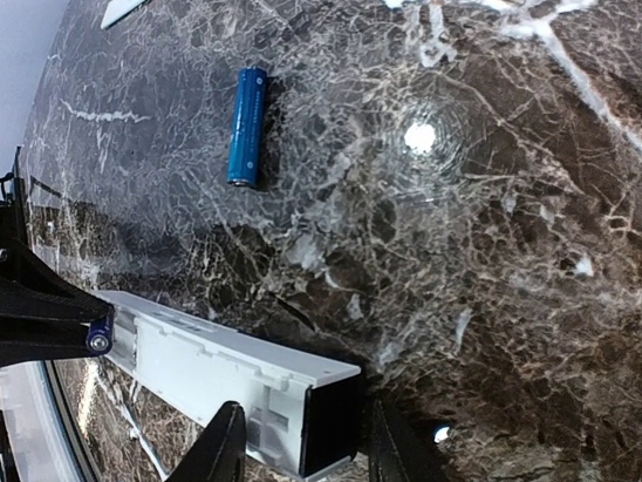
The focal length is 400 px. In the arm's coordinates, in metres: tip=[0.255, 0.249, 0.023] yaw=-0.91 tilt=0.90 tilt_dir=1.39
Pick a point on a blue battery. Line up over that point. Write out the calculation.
Blue battery: pixel (252, 80)
Spot straight below the gripper: (309, 419)
Error right in the image ≈ -0.030 m
Error up in the image ≈ 0.106 m
Image right, in the arm's axes = (cos(yaw), sin(yaw)) = (cos(-0.91), sin(-0.91)) = (0.614, -0.790)
Image up, in the arm's axes = (-sin(yaw), cos(yaw)) = (0.790, 0.614)
Move = error right × image right + error up × image up = -0.030 × (0.614, -0.790) + 0.106 × (0.790, 0.614) = (0.065, 0.089) m
Goal = tip + move = (0.255, 0.249) + (0.065, 0.089) = (0.320, 0.338) m
Length of the move = √(0.065² + 0.089²) = 0.110 m
Lined up before moving (within 0.02 m)? 0.110 ≥ 0.02, so no
